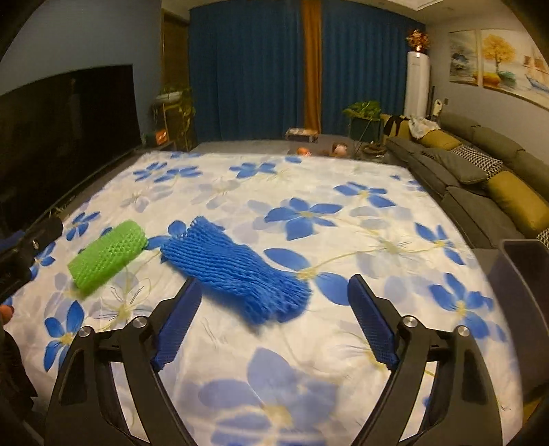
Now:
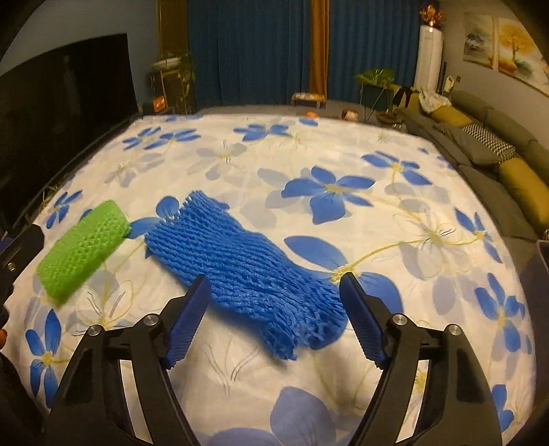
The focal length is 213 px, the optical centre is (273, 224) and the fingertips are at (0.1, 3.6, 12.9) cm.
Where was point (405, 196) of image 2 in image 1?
[367, 216]
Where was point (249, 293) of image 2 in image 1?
[235, 281]
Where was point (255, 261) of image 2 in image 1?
[241, 261]
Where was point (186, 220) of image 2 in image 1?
[192, 236]
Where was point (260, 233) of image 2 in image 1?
[245, 245]
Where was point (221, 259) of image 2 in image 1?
[217, 261]
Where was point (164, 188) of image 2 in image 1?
[173, 214]
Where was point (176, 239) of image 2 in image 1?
[185, 249]
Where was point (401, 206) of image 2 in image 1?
[361, 225]
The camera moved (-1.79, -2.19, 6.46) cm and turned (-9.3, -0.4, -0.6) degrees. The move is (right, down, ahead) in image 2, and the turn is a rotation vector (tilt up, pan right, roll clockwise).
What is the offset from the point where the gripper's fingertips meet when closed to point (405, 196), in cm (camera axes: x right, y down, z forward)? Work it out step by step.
Match in image 1: (367, 216)
Lens distortion: too large to triangulate
Depth ≈ 21.9 cm
Right of the camera ≈ 15.9 cm
Down from the camera ≈ -3.4 cm
Offset = (right, down, depth) − fingertips = (15.9, -3.4, 21.9) − (0.1, 3.6, 12.9) = (15.8, -7.0, 9.0) cm
Between the fingers? no
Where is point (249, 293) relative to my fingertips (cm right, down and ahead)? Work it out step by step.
Match in image 1: (235, 281)
Lens distortion: small
Corrected for the turn = (235, 281) rotated by (9.3, 0.4, 0.6) degrees = (237, 245)
Parallax in y = 245 − 293 = -48 px
Pixels from centre = 245 − 224 = 21 px
Depth = (focal length × move down − pixels from centre × move ahead) ÷ parallax = (213 × (-2.19) − 21 × 6.46) ÷ (-48) = (-466.47 − 135.66) ÷ (-48) = -602.13 ÷ (-48) = 12.5 cm
Right of the camera ≈ -1.4 cm
Down from the camera ≈ 4.2 cm
Offset = (right, down, depth) − fingertips = (-1.4, 4.2, 12.5) − (0.1, 3.6, 12.9) = (-1.5, 0.6, -0.4) cm
Between the fingers? yes
